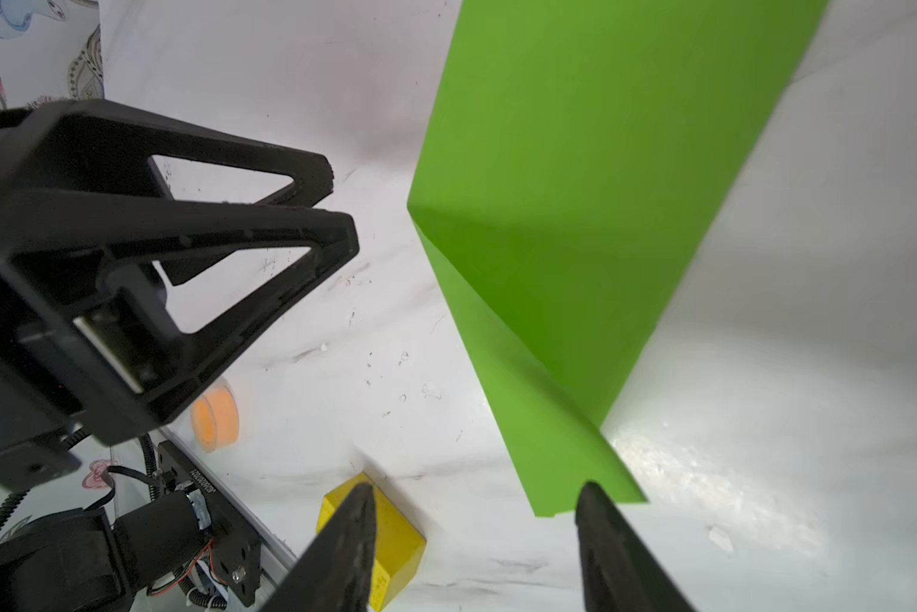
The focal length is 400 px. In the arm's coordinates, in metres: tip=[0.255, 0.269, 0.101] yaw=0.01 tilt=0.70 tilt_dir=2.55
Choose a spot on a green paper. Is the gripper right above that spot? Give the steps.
Green paper: at (576, 167)
Going straight down, the gripper lands at: (583, 397)
Gap right in the image ≈ 0.003 m
Gap up in the image ≈ 0.082 m
Image right, in the arm's axes = (cos(yaw), sin(yaw)) = (cos(0.01), sin(0.01)) = (1.000, 0.010)
Image up, in the arm's axes = (-sin(yaw), cos(yaw)) = (-0.010, 1.000)
Move = gap right · image right + gap up · image up = 0.003 · (1.000, 0.010) + 0.082 · (-0.010, 1.000) = (0.002, 0.082) m
Goal = tip + move = (0.255, 0.269) + (0.002, 0.082) = (0.257, 0.351) m
Distance to move = √(0.002² + 0.082²) = 0.082 m
Lined up (within 0.02 m)? 0.082 ≥ 0.02, so no
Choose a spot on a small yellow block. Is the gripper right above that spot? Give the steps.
Small yellow block: at (401, 543)
Going straight down, the gripper lands at: (583, 397)
Gap right in the image ≈ -0.100 m
Gap up in the image ≈ -0.100 m
Image right, in the arm's axes = (cos(yaw), sin(yaw)) = (cos(0.01), sin(0.01)) = (1.000, 0.010)
Image up, in the arm's axes = (-sin(yaw), cos(yaw)) = (-0.010, 1.000)
Move = gap right · image right + gap up · image up = -0.100 · (1.000, 0.010) + (-0.100) · (-0.010, 1.000) = (-0.099, -0.101) m
Goal = tip + move = (0.255, 0.269) + (-0.099, -0.101) = (0.156, 0.168) m
Distance to move = √((-0.099)² + (-0.101)²) = 0.141 m
Lined up (within 0.02 m)? 0.141 ≥ 0.02, so no
